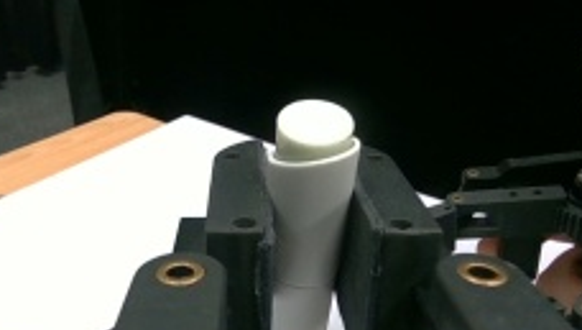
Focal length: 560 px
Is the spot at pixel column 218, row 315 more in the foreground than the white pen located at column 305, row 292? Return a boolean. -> True
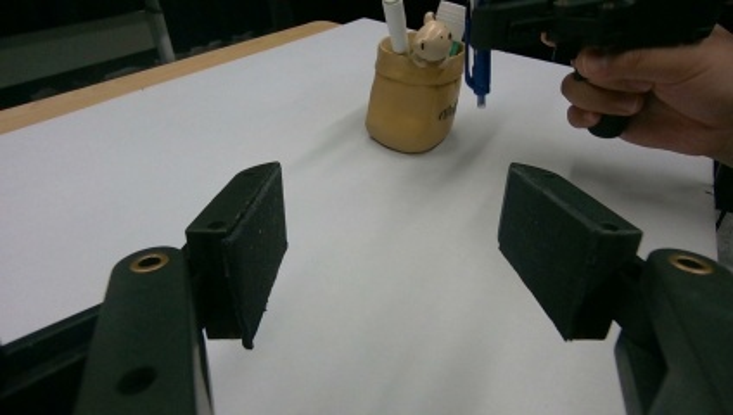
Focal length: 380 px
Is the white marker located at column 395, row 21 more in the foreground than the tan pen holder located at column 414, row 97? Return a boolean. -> True
